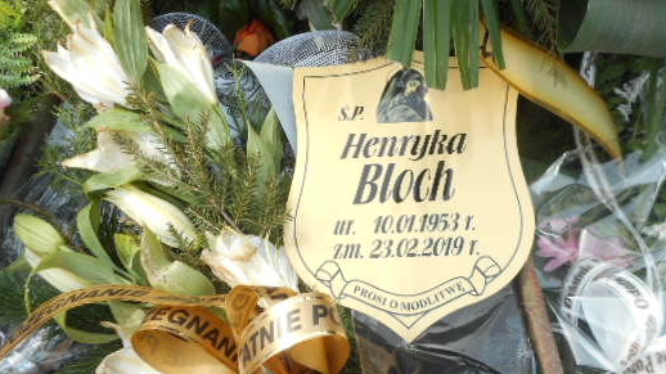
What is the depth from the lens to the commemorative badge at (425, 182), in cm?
50.0
